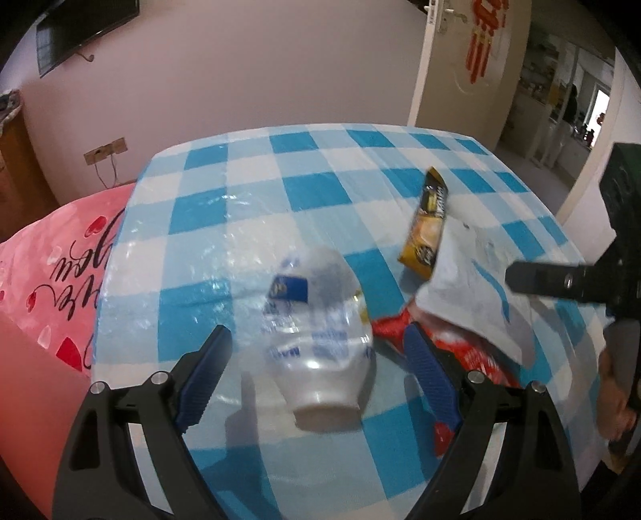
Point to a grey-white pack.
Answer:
[476, 280]

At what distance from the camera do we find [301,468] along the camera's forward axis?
0.095 metres

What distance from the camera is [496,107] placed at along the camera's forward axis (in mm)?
1041

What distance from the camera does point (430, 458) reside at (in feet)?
0.316

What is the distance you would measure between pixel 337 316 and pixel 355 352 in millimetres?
21

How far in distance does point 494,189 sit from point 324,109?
1172 millimetres

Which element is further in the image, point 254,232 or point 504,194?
point 504,194

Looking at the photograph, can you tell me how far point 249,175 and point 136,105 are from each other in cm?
128.6

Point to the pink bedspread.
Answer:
(60, 256)

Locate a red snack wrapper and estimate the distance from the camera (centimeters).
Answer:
(476, 360), 11.1 centimeters

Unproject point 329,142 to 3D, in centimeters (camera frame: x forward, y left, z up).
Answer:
(29.8, -1.6, 15.6)

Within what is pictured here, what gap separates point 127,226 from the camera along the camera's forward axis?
0.189 m

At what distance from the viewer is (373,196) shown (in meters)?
0.230

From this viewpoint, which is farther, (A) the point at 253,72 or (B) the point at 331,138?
(A) the point at 253,72

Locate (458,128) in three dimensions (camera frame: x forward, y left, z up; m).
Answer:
(1.049, -0.780, 0.733)

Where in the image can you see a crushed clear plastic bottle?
(316, 332)

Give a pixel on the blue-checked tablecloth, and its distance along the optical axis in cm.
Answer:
[248,192], 22.3 cm

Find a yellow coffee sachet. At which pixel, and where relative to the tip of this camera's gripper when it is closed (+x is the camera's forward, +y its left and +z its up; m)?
(426, 228), offset (0.041, -0.082, 0.059)

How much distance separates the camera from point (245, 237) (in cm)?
18.8

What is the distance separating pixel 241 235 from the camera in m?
0.189

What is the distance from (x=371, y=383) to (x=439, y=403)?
6.5cm

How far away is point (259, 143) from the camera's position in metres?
0.289

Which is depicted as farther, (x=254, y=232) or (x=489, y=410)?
(x=254, y=232)
